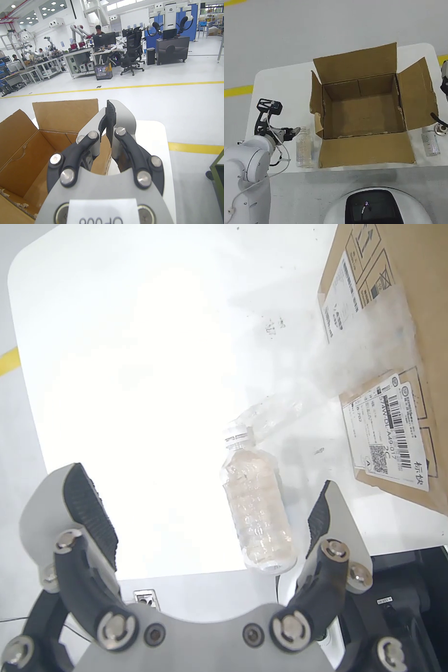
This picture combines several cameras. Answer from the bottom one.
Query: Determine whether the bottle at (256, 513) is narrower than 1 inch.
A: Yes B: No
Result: B
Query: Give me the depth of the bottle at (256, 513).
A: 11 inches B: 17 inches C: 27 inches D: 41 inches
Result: A
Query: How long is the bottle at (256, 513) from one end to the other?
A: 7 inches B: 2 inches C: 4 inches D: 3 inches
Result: A
